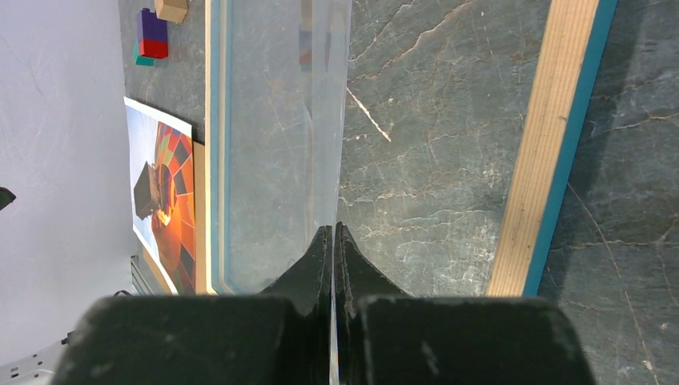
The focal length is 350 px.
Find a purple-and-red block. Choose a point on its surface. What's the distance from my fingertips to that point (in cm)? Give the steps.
Where the fingertips would meet: at (333, 232), depth ≈ 15.0 cm
Purple-and-red block: at (151, 27), depth ≈ 48.3 cm
Forward = object depth − fingertip depth = 48.3 − 15.0 = 33.3 cm
Right of the fingertips ≈ -26.0 cm
Down from the fingertips ≈ -25.0 cm
Distance = √(forward² + right² + down²) = √(33.3² + (-26.0)² + (-25.0)²) = 49.1 cm
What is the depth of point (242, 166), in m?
0.36
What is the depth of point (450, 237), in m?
0.18
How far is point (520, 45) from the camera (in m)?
0.15
